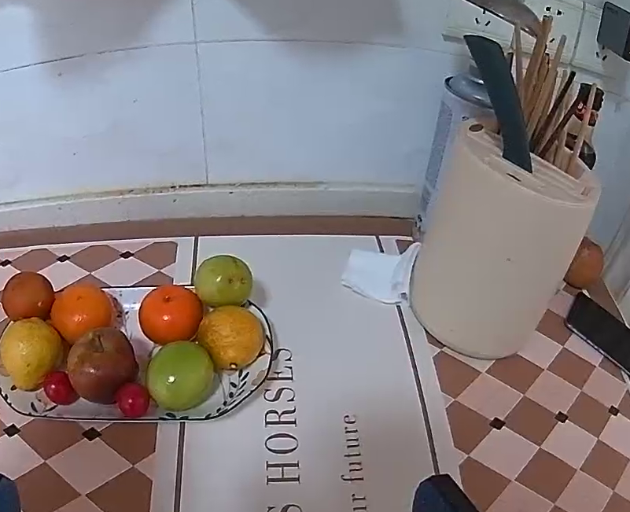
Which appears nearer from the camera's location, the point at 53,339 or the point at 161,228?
the point at 53,339

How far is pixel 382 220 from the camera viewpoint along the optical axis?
2.115 feet

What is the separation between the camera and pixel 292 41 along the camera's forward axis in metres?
0.48

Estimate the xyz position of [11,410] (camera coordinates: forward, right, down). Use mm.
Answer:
(380, -288, 143)

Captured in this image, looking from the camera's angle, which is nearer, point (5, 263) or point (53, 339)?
point (53, 339)

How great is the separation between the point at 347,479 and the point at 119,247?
0.38 meters

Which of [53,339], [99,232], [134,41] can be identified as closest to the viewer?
[53,339]

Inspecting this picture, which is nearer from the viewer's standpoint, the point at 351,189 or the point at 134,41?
the point at 134,41

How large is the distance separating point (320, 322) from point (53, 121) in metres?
0.38

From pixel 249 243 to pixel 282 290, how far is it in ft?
0.29

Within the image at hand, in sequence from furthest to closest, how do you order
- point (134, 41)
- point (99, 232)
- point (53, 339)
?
point (99, 232), point (134, 41), point (53, 339)

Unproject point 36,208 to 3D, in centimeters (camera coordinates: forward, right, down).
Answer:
(55.5, -35.4, -7.3)

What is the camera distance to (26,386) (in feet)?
1.23

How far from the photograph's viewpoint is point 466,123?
44.1 centimetres

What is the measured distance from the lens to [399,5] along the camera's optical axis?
0.47 metres

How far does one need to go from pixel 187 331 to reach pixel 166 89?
26.9 cm

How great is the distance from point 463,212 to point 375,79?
0.651 feet

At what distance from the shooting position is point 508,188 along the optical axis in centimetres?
37.7

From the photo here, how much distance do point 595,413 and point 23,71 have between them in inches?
28.61

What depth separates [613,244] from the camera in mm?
646

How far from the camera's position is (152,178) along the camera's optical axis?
575 millimetres

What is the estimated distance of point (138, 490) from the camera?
346mm

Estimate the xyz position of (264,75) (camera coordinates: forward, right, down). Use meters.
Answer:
(0.507, -0.047, -0.200)
